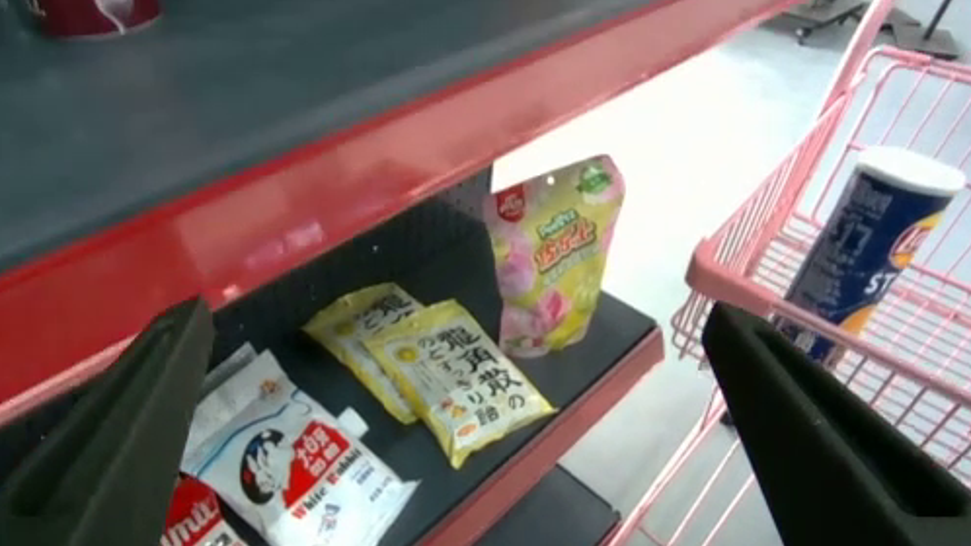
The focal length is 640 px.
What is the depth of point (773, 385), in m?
0.105
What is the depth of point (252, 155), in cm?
24.1
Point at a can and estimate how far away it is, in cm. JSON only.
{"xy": [903, 186], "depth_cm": 45.1}
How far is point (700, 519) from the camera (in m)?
1.103
